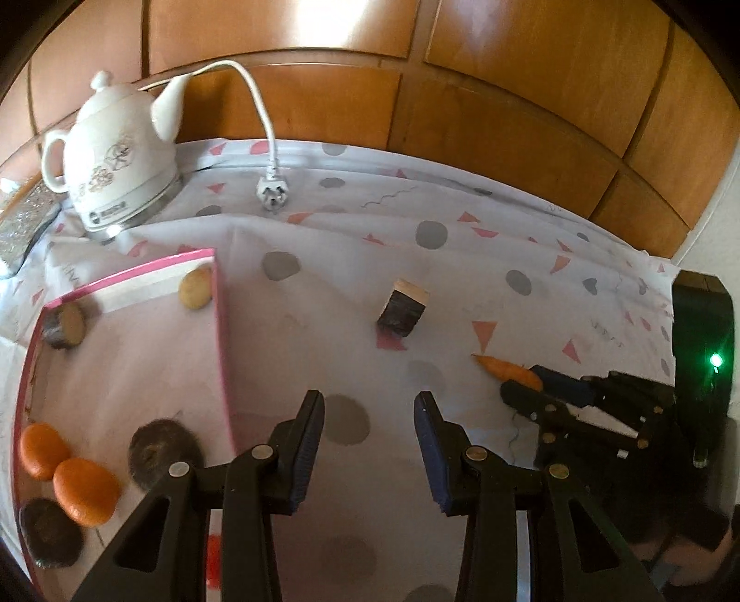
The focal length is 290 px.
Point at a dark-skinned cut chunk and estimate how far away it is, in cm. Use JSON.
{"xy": [401, 308], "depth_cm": 17.9}
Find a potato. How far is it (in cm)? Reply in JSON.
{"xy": [195, 288], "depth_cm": 16.1}
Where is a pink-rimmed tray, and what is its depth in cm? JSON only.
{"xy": [221, 334], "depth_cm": 14.3}
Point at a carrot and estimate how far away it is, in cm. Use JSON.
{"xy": [509, 368], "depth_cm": 17.9}
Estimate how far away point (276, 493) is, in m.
0.062
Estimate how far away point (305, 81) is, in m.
0.252
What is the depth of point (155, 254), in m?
0.191
